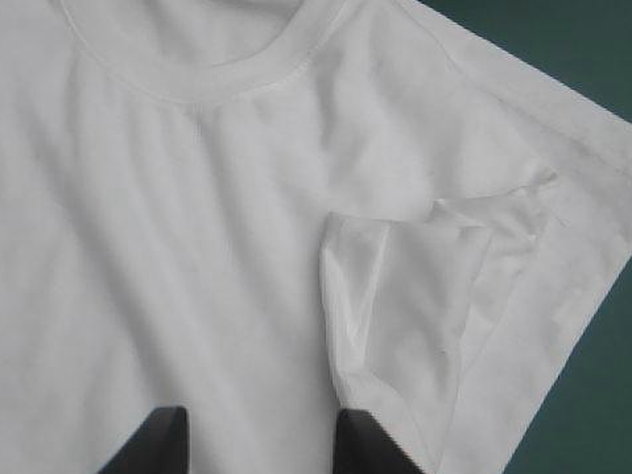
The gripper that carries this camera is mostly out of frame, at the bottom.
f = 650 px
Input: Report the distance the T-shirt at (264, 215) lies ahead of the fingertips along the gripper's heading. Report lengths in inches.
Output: 8.3
